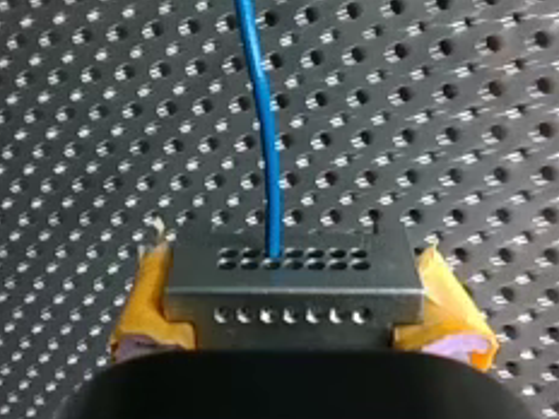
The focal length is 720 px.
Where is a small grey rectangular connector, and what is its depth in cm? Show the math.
Position in the image: (326, 297)
Edge pixels: (167, 287), (422, 290)
Size in the image = √((422 - 167)² + (290 - 287)²) = 255 px
Real size ≈ 4.4 cm
Depth = focal length · real size / size in the image = 720 · 4.4 / 255 = 12.4 cm
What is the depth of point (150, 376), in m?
0.088
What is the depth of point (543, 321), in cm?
34.6
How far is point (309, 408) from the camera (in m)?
0.083
